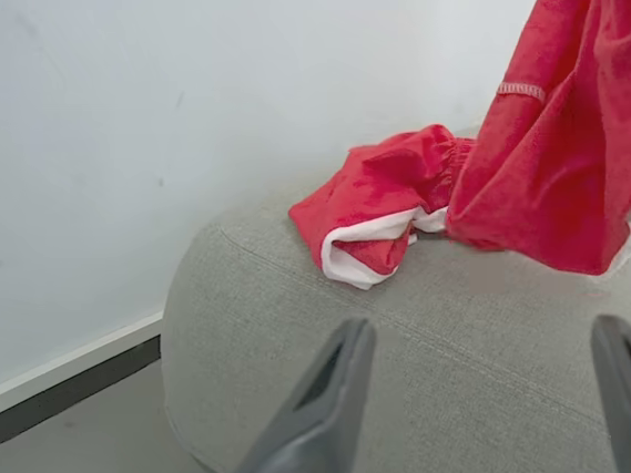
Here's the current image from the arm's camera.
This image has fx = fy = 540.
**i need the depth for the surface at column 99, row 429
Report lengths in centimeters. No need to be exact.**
70 cm

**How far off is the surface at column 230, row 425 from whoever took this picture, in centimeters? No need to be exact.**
48 cm

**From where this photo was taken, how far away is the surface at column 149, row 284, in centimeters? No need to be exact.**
76 cm

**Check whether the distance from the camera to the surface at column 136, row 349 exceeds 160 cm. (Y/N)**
N

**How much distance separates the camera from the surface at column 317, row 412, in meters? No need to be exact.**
0.08 m

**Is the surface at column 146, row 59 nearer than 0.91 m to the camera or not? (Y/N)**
Y

